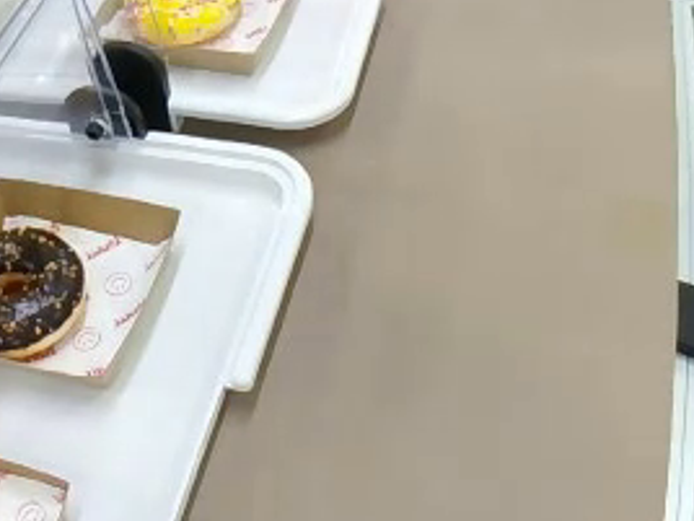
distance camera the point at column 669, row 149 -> 65.9 cm.
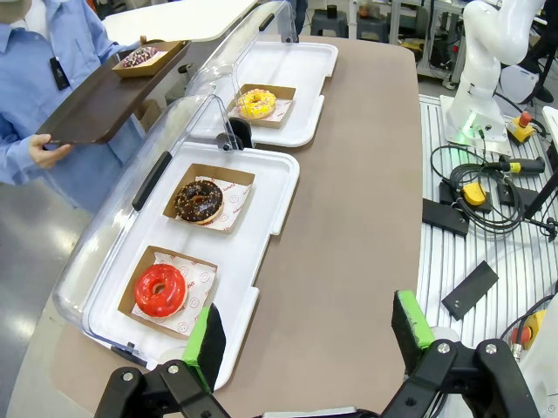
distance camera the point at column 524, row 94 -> 162.3 cm.
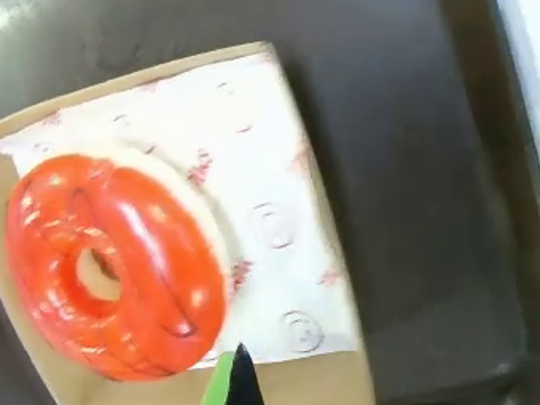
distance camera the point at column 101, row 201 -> 17.9 cm.
